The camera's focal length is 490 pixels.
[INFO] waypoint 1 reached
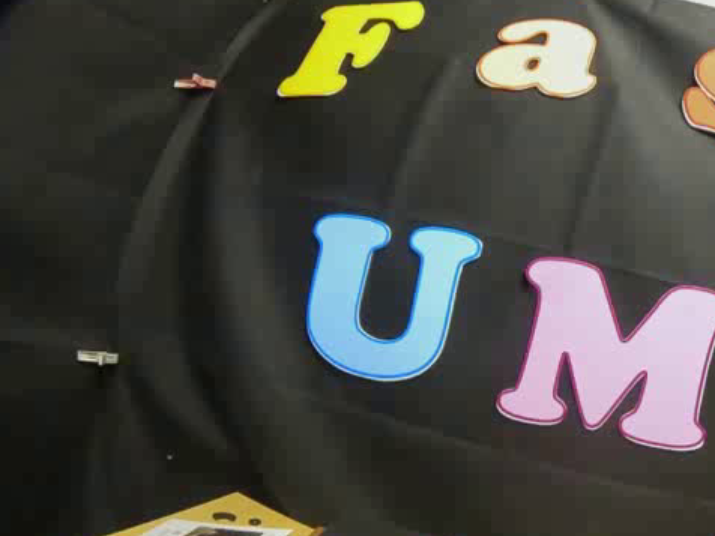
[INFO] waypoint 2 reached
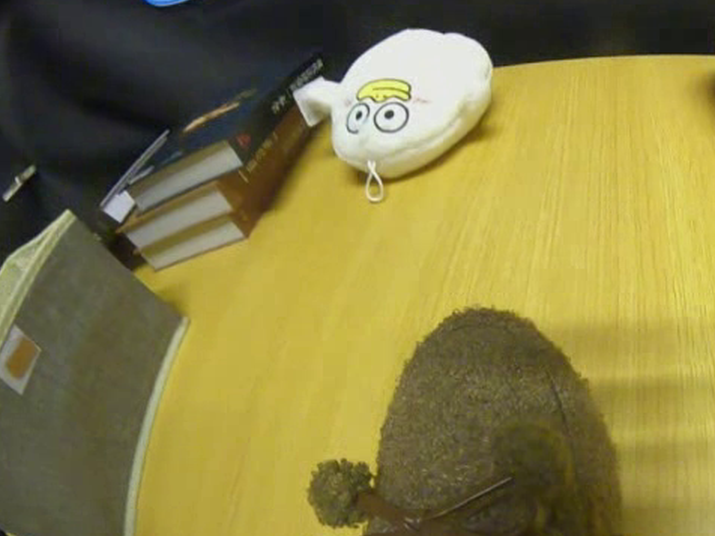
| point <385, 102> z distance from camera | 16.2 inches |
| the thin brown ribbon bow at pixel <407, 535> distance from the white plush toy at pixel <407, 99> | 15.1 inches |
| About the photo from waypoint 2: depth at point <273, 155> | 21.7 inches |
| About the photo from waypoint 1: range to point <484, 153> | 34.0 inches |
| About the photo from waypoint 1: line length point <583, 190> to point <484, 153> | 7.8 inches |
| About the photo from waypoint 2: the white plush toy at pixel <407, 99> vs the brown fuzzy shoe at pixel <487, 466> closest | the brown fuzzy shoe |
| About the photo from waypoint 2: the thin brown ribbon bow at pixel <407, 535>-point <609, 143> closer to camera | the thin brown ribbon bow at pixel <407, 535> |
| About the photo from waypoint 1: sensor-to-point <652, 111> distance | 29.5 inches |
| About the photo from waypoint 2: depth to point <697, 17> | 20.1 inches |
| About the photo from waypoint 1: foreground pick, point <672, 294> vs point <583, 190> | point <672, 294> |
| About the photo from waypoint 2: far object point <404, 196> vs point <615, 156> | point <404, 196> |
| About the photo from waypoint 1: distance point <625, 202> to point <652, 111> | 8.7 inches |
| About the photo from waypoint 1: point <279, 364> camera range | 37.8 inches |
